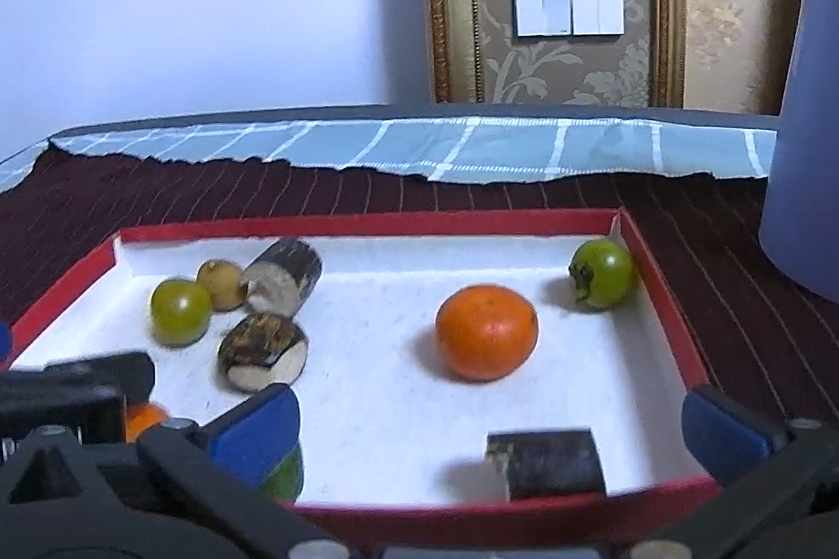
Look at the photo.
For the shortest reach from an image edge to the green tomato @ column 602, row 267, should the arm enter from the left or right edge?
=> Right
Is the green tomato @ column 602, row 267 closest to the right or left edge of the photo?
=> Right
